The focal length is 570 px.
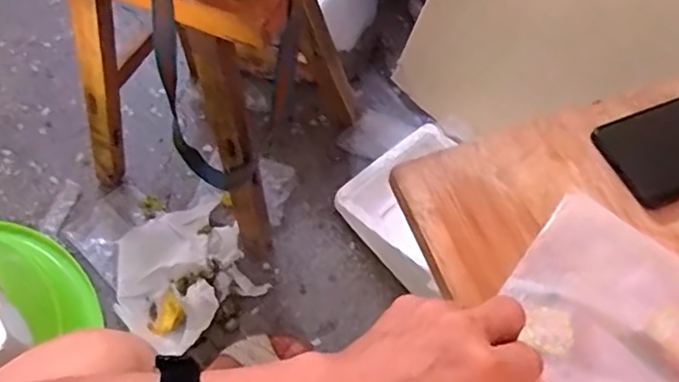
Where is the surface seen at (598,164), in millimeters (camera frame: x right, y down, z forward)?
(204, -22, 476)

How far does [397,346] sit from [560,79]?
62.6 cm

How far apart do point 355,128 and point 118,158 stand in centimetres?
38.2

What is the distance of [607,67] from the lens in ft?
2.497

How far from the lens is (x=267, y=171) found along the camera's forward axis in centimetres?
90.6

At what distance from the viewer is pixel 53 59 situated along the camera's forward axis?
41.74 inches

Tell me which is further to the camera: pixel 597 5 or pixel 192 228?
pixel 192 228

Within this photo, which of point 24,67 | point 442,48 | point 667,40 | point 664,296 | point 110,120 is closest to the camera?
point 664,296

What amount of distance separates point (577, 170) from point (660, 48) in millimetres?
348

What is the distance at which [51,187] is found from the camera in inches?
36.57

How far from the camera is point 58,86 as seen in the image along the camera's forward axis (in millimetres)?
1038

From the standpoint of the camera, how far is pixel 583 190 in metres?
0.465

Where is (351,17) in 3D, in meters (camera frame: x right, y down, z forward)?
(0.019, -0.290, 0.946)

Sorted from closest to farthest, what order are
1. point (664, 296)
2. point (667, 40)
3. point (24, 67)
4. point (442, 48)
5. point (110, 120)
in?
1. point (664, 296)
2. point (667, 40)
3. point (110, 120)
4. point (442, 48)
5. point (24, 67)

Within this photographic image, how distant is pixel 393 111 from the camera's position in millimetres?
993

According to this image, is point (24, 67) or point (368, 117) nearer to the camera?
point (368, 117)

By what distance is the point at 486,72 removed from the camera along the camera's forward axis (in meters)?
0.889

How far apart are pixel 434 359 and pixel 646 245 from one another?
0.747 ft

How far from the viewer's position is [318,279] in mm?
858

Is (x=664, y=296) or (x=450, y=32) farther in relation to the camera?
(x=450, y=32)

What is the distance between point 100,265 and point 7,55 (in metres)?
0.489

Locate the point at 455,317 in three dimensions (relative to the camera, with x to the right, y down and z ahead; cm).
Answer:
(5.9, 6.4, 30.7)

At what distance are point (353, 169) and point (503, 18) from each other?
319 mm
